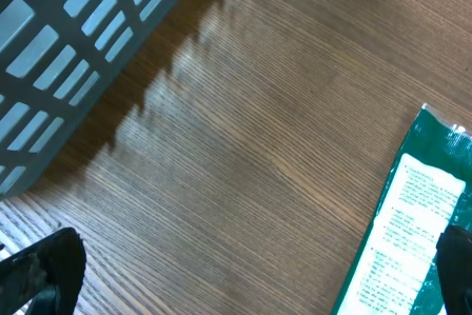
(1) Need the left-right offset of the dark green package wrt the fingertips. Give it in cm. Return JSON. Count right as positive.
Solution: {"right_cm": 15.4}
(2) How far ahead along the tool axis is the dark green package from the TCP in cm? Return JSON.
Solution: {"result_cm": 14.9}
